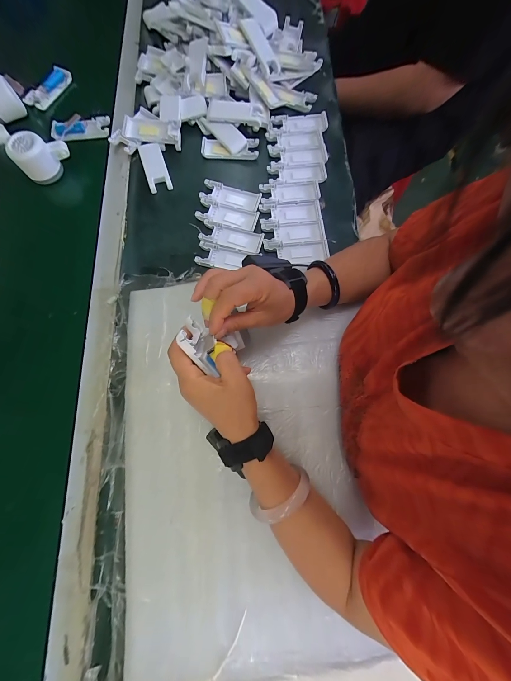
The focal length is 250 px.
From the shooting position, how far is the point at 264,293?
10.24 inches

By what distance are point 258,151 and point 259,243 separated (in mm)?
190

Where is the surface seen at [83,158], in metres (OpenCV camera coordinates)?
(-0.314, -0.333, 0.458)

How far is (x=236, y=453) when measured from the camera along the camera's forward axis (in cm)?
25.9

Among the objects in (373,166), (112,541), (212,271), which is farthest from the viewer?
(373,166)

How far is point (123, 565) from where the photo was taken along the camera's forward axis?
1.016ft

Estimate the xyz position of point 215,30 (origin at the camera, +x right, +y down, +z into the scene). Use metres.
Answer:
(-0.076, -0.586, 0.474)

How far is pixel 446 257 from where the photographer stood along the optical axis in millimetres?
230

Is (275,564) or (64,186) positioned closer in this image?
(275,564)

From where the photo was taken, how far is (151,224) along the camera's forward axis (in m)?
0.435

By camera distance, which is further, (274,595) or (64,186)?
(64,186)

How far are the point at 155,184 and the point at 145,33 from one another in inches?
14.22

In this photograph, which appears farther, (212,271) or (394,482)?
(212,271)

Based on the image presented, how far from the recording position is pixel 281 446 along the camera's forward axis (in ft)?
1.146

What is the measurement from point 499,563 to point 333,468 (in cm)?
20.1

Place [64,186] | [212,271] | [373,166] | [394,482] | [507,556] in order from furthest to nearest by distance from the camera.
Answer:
1. [373,166]
2. [64,186]
3. [212,271]
4. [394,482]
5. [507,556]

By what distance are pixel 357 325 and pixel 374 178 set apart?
70.6 cm

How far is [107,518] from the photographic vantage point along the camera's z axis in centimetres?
31.9

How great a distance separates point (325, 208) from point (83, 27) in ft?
3.645

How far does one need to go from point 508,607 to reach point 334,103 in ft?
2.403

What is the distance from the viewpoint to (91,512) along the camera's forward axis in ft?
1.041

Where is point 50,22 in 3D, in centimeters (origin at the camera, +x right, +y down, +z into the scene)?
(-65.9, -102.5, 80.9)

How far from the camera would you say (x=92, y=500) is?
12.58 inches
